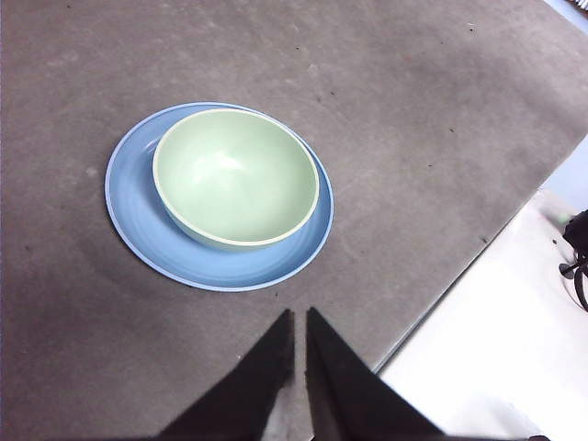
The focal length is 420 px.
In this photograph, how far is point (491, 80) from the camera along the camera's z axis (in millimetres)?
637

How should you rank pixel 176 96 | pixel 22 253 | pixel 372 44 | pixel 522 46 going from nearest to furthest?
1. pixel 22 253
2. pixel 176 96
3. pixel 372 44
4. pixel 522 46

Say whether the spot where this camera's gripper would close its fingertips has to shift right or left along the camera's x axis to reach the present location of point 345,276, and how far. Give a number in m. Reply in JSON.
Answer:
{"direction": "right", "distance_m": 0.042}

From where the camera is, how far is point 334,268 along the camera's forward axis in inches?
15.54

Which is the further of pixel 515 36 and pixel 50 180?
pixel 515 36

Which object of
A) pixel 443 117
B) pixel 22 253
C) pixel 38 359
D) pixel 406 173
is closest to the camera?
pixel 38 359

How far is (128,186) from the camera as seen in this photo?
364 millimetres

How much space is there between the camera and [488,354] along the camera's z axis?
396 mm

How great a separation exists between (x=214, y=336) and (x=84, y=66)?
1.015ft

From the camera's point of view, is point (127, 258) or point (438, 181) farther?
point (438, 181)

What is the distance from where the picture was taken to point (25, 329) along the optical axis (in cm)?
29.7

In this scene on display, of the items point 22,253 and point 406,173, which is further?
point 406,173

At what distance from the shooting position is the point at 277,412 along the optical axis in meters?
0.090

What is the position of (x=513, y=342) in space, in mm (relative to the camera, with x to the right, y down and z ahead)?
(208, 119, 411)

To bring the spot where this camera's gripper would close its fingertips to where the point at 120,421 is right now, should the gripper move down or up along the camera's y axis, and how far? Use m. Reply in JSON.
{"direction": "down", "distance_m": 0.107}

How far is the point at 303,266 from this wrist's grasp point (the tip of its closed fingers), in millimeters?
242

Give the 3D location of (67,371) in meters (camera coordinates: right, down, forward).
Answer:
(-0.162, 0.105, 0.291)

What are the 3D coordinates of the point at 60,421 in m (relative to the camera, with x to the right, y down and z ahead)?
(-0.159, 0.132, 0.276)

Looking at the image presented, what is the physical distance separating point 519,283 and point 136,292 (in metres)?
0.383

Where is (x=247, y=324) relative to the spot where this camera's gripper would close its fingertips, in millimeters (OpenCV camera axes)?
(-45, 56, 221)

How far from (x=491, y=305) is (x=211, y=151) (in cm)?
31.8

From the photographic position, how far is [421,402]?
35.4cm

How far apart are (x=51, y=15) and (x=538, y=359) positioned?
2.028ft

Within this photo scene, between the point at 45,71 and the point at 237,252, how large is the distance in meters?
0.267

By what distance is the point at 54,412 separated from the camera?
0.278 meters

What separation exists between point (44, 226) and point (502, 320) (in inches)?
16.77

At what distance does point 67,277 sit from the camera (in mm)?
323
